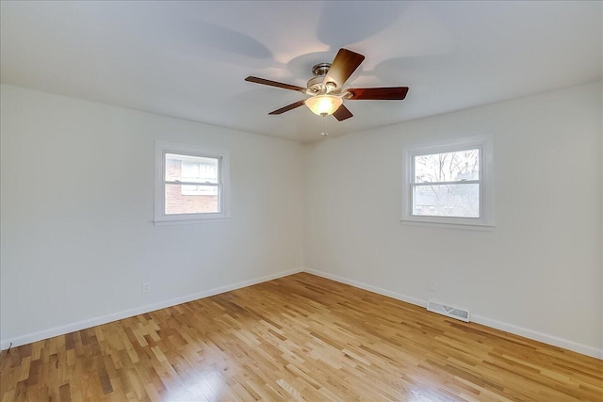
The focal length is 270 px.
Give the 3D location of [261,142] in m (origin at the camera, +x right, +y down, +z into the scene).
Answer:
(-0.68, -0.99, 4.57)

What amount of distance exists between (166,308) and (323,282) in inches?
93.7

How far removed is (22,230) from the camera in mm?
2627

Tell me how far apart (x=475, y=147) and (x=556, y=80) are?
2.96 ft

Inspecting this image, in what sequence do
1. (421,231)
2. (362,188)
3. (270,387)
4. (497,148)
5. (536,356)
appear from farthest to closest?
(362,188) > (421,231) > (497,148) > (536,356) > (270,387)

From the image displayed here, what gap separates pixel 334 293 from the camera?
4059 millimetres

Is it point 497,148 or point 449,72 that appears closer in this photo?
point 449,72

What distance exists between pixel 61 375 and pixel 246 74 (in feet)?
9.50

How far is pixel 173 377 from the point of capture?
2139mm

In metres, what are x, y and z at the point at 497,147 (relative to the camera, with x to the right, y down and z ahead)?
(2.16, -0.59, 2.96)

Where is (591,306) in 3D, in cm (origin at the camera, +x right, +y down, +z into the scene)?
(265, 97, 246)

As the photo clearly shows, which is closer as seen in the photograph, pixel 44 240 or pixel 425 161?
pixel 44 240

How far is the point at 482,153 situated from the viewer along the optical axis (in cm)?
308

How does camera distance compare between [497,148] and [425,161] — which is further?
[425,161]

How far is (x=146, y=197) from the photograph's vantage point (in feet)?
11.0

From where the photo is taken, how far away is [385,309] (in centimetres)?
347

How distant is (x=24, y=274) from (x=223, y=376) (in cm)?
226

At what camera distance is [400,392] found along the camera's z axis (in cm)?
198

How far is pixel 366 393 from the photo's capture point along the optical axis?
197cm

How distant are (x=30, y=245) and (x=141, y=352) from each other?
5.12 ft

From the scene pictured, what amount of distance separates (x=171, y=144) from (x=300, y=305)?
8.98 feet

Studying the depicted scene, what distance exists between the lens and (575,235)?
254 centimetres

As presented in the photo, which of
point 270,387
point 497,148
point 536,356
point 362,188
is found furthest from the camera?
point 362,188
